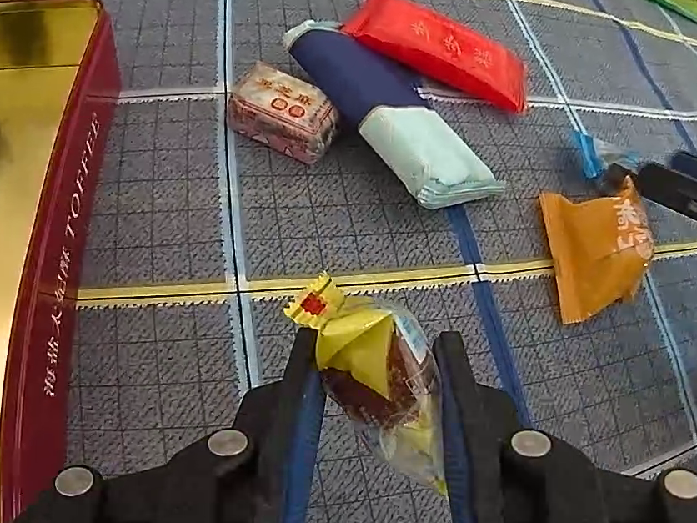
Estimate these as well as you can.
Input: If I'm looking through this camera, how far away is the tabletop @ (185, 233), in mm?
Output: I'd estimate 205mm.
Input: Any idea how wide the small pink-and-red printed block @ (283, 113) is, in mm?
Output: I'd put it at 35mm.
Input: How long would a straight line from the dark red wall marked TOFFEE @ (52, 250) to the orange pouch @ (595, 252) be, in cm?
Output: Estimated: 22.3cm.
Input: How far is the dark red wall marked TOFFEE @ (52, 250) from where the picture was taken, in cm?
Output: Roughly 15.2cm from the viewpoint.
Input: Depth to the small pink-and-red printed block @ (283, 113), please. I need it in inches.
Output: That's 8.6in.
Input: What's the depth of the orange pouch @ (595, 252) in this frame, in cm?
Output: The camera is 22.1cm from the orange pouch @ (595, 252).
